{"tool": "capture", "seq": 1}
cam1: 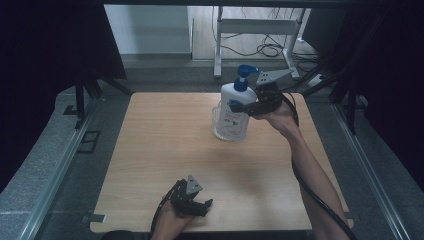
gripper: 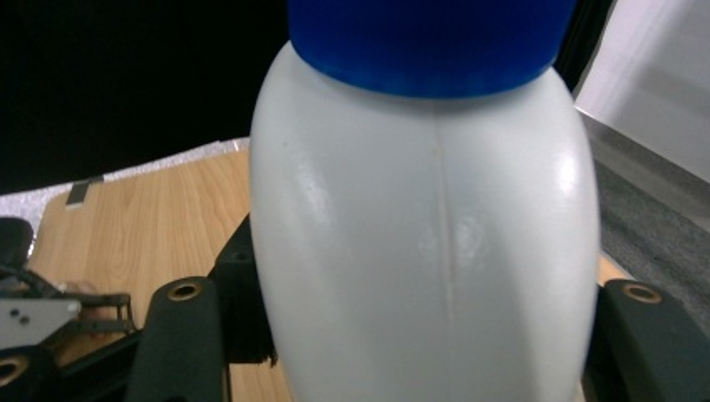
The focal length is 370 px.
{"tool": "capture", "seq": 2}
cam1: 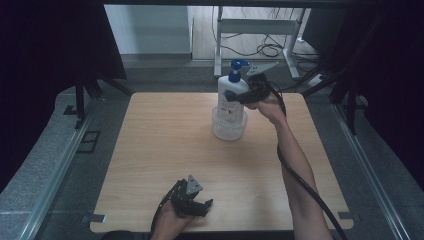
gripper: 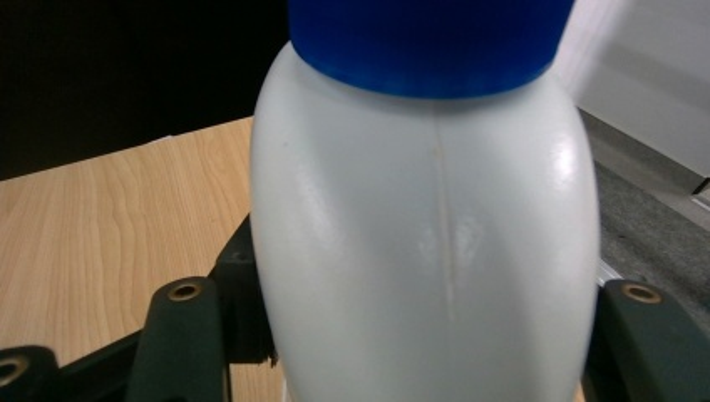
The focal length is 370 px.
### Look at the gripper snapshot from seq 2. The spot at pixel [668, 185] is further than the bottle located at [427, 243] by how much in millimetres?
by 1169 millimeters

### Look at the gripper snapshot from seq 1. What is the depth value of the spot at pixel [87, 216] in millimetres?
460 millimeters or so.

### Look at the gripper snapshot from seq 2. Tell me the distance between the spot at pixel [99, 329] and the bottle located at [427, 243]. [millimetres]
Approximately 352 millimeters.

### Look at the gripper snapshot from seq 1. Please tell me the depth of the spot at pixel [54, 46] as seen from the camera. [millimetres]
948 millimeters or so.

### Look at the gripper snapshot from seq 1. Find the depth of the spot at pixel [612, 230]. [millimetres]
It's roughly 1199 millimeters from the lens.

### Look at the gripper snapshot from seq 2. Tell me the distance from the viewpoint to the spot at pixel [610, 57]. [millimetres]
That's 1308 millimeters.

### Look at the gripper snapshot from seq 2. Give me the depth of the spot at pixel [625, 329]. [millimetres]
The spot at pixel [625, 329] sits about 60 millimeters away.

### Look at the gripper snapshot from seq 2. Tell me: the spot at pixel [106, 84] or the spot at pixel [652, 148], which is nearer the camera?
The spot at pixel [106, 84], it seems.

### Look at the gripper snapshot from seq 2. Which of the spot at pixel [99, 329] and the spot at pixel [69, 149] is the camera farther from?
Probably the spot at pixel [69, 149].

